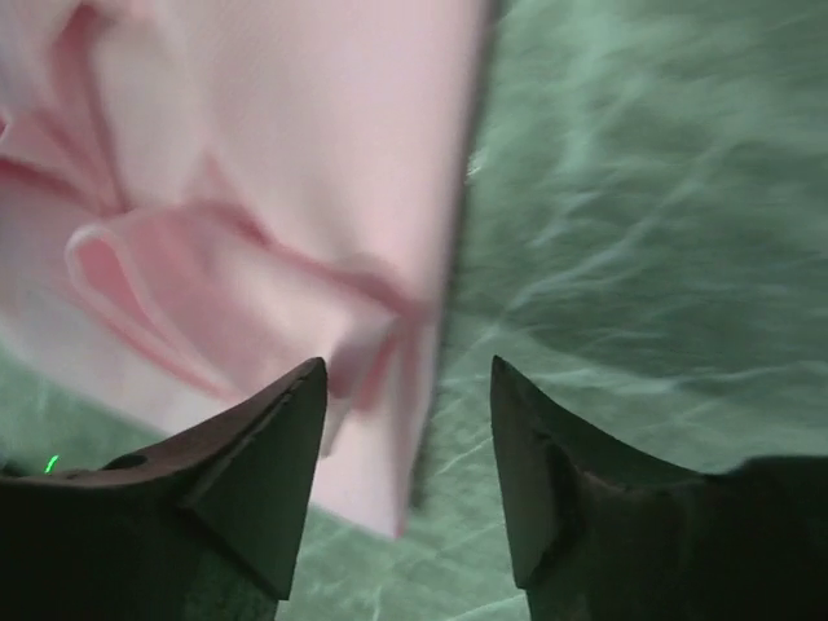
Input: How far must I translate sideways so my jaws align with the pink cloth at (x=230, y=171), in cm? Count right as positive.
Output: -6.1
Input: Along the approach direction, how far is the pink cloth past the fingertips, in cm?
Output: 6.5
